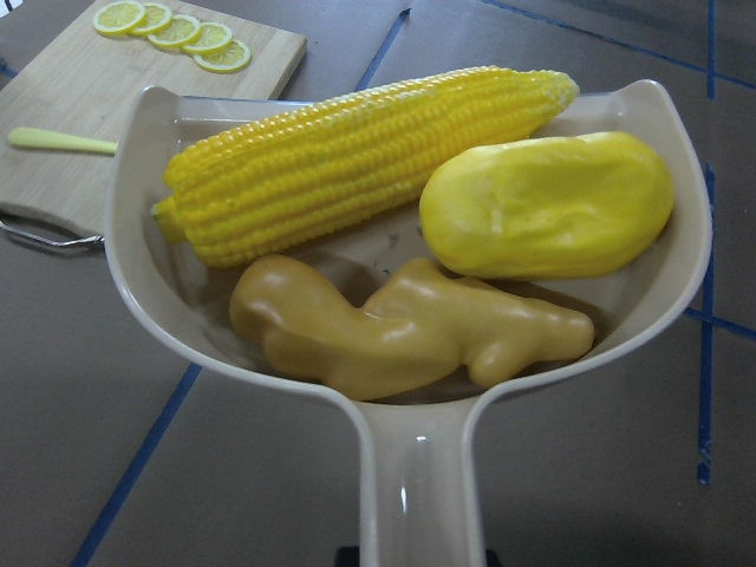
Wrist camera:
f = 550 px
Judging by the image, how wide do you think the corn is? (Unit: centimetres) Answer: 4.7 cm
